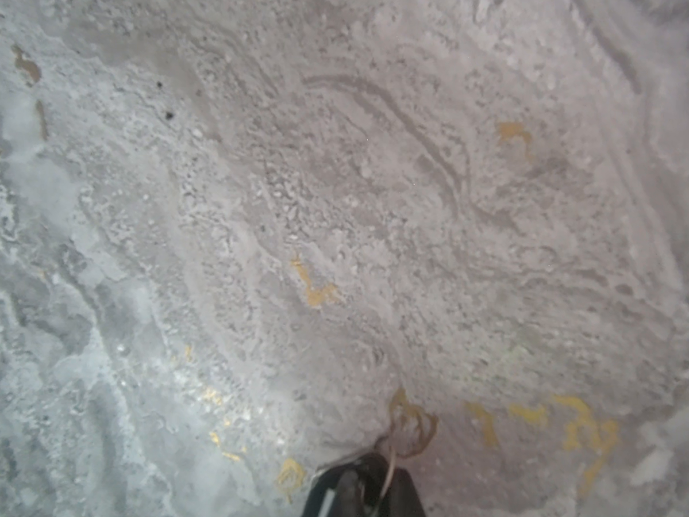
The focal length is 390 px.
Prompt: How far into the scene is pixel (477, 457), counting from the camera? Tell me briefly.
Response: Looking through the camera, pixel (477, 457) is about 3.8 inches away.

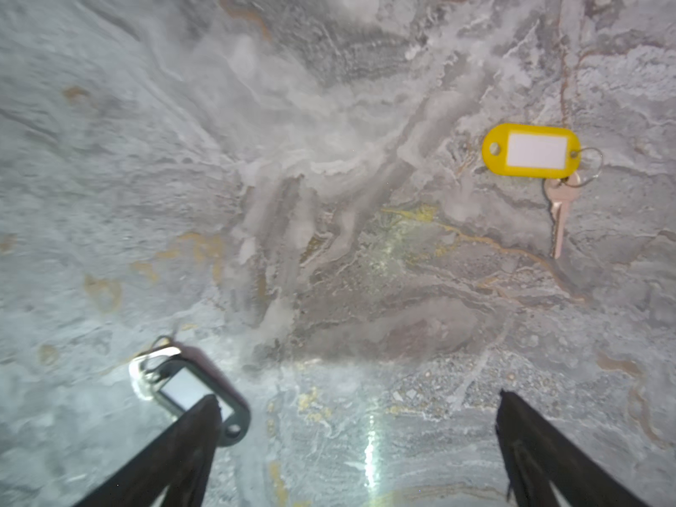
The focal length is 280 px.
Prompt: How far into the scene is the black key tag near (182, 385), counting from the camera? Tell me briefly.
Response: Looking through the camera, the black key tag near (182, 385) is about 5.3 inches away.

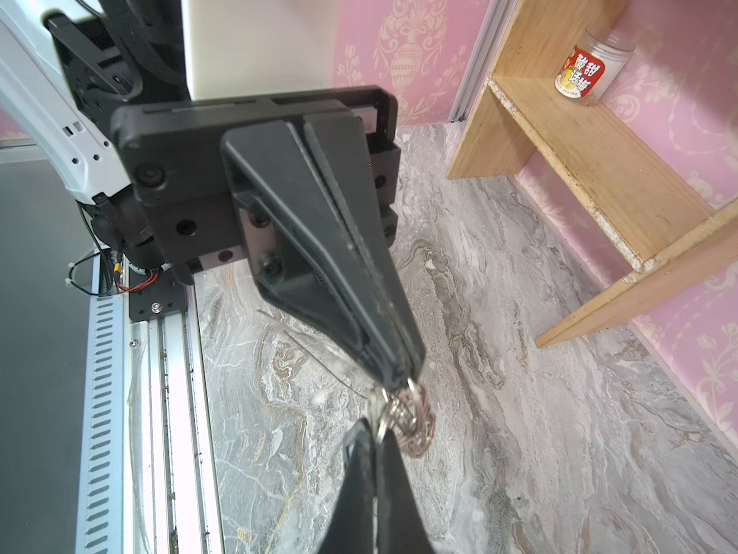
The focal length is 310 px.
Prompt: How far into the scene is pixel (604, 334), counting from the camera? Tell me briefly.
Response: Looking through the camera, pixel (604, 334) is about 21.8 inches away.

